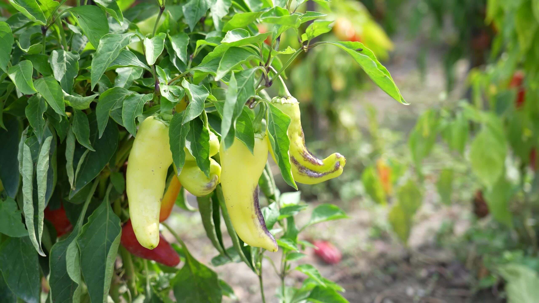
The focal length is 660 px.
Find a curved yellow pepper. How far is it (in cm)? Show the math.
Pixel: (148, 178)
Edges: (143, 245), (152, 116)
Size in pixels = √((152 - 143)² + (245 - 116)²) = 129 px
Actual size ≈ 12.0 cm
Depth = focal length · actual size / size in pixels = 660 · 12.0 / 129 = 61.4 cm
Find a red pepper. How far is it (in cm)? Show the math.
Pixel: (147, 253)
Edges: (122, 235), (179, 262)
Size in pixels = √((179 - 122)² + (262 - 235)²) = 63 px
Actual size ≈ 7.4 cm
Depth = focal length · actual size / size in pixels = 660 · 7.4 / 63 = 77.5 cm
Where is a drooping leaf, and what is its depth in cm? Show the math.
Pixel: (280, 142)
Edges: (271, 104), (291, 186)
Size in pixels = √((291 - 271)² + (186 - 104)²) = 84 px
Actual size ≈ 7.7 cm
Depth = focal length · actual size / size in pixels = 660 · 7.7 / 84 = 60.5 cm
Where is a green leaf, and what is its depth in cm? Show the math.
Pixel: (42, 182)
Edges: (43, 254), (47, 137)
Size in pixels = √((47 - 43)² + (254 - 137)²) = 117 px
Actual size ≈ 10.9 cm
Depth = focal length · actual size / size in pixels = 660 · 10.9 / 117 = 61.5 cm
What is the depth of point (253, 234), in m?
0.63
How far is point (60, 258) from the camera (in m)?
0.69
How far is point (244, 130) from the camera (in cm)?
59.8
